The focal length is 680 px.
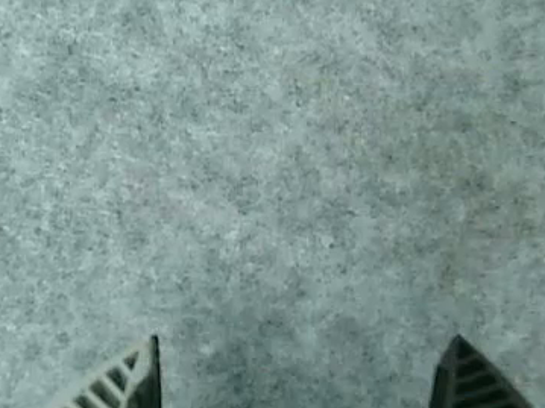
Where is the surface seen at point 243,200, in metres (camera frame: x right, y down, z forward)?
(-0.007, -0.001, 0.161)

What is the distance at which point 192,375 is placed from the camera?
15.0cm

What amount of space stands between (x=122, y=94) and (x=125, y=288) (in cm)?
4.6

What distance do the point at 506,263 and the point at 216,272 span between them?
0.230 feet

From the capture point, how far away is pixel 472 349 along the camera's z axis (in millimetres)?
122

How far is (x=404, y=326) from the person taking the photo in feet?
0.523

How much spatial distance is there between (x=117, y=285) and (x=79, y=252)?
0.038 ft

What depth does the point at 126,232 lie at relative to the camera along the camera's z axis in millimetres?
156

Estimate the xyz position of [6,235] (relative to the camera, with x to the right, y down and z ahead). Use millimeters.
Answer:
(-60, 7, 153)

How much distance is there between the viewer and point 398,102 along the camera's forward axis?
173mm

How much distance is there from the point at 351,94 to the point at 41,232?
3.18 inches

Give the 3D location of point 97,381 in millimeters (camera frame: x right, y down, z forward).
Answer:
(-28, 29, 108)

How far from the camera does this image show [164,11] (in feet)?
0.560

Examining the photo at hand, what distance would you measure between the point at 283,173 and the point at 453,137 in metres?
0.044

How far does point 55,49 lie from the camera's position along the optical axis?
165 mm

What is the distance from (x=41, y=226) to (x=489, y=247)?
4.16 inches

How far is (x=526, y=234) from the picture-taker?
0.170m

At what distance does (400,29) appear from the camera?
17.8 centimetres
